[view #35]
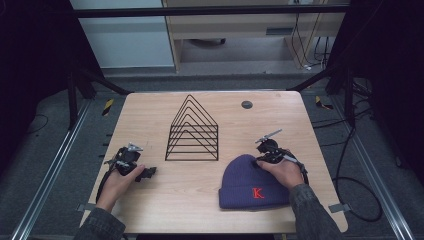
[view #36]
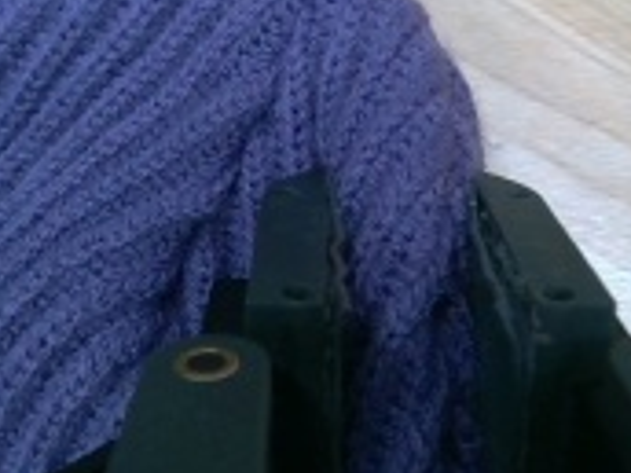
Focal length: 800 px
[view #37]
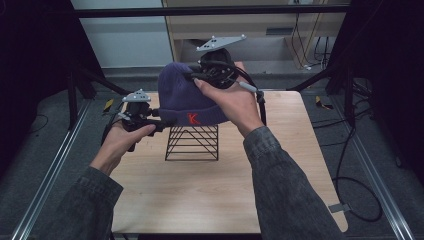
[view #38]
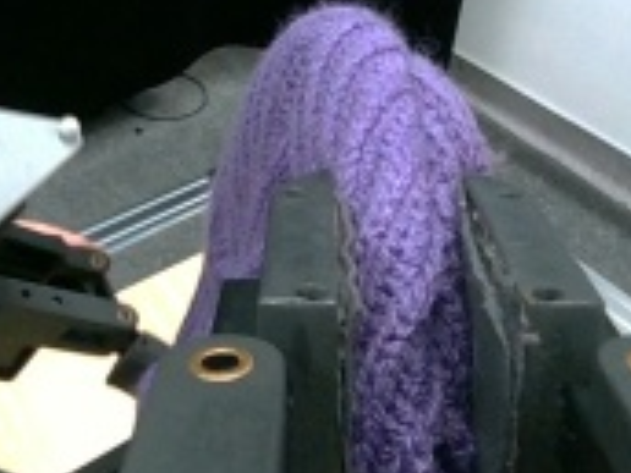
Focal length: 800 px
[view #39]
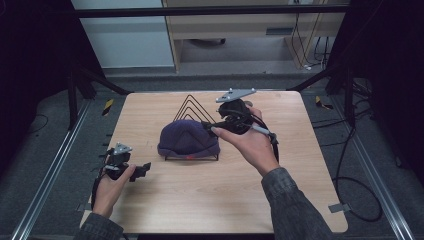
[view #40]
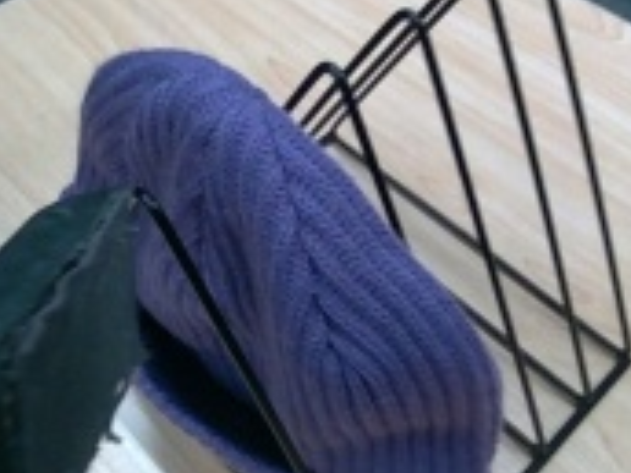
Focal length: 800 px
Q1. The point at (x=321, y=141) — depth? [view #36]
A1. Around 9.8 centimetres.

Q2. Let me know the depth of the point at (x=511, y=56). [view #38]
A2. Around 171.8 centimetres.

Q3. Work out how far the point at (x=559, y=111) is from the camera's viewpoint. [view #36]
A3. Around 11.7 centimetres.

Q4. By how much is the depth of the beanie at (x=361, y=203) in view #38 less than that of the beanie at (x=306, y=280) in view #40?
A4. 9.7 centimetres.

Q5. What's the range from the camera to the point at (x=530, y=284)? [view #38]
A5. Around 7.9 centimetres.

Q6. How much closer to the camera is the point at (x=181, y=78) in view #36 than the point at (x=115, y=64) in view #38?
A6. 148.0 centimetres.

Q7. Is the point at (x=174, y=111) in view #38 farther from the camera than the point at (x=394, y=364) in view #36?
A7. Yes.

